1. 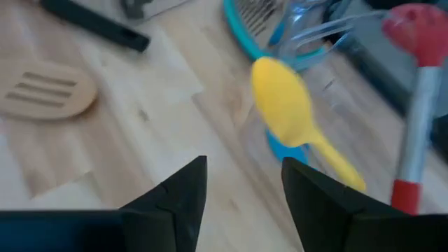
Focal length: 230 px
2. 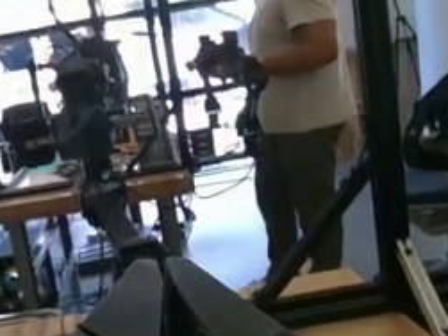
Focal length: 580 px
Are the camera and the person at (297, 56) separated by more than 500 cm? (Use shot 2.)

no

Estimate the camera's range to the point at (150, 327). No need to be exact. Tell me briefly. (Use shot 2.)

Looks like 7 cm.

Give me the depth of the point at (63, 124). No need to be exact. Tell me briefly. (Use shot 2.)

Roughly 68 cm.

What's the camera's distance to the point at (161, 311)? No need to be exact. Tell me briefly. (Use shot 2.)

About 8 cm from the camera.

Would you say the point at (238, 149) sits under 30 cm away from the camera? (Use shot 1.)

yes

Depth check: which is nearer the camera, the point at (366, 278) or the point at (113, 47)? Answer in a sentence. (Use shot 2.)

The point at (113, 47) sits closer.

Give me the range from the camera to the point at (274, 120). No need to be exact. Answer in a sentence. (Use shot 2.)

It's about 229 cm away.

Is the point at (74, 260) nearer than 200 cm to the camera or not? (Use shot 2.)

no

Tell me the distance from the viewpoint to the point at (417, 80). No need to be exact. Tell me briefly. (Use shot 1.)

Looks like 21 cm.

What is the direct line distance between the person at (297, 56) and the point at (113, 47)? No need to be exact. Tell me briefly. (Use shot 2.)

Just about 149 cm.

